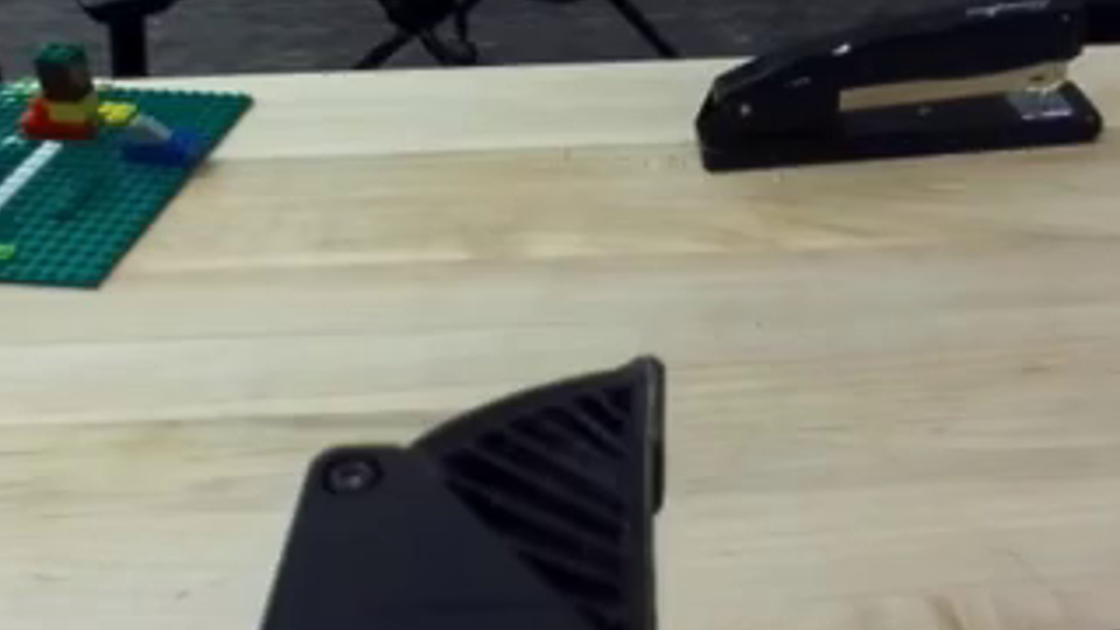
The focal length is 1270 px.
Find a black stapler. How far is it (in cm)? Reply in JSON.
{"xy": [922, 85], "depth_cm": 55.9}
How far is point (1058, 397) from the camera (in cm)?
42.0
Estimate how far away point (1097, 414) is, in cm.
41.4
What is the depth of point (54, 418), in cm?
42.2
